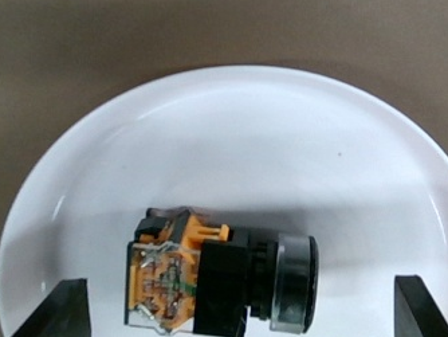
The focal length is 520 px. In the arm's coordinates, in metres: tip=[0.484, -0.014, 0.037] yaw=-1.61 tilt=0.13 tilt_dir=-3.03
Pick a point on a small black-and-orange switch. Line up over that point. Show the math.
Small black-and-orange switch: at (220, 277)
Spot straight below the gripper: (242, 251)
Error right in the picture ≈ -0.008 m
Error up in the picture ≈ -0.007 m
Picture right, in the arm's axes = (cos(yaw), sin(yaw)) = (cos(-1.61), sin(-1.61)) = (-0.039, -0.999)
Picture up, in the arm's axes = (-sin(yaw), cos(yaw)) = (0.999, -0.039)
Move = error right · picture right + error up · picture up = -0.008 · (-0.039, -0.999) + (-0.007) · (0.999, -0.039) = (-0.007, 0.008) m
Goal = tip + move = (0.484, -0.014) + (-0.007, 0.008) = (0.477, -0.006) m
Distance to move = √((-0.007)² + 0.008²) = 0.011 m
Lined up already (within 0.02 m)? 0.011 < 0.02, so yes
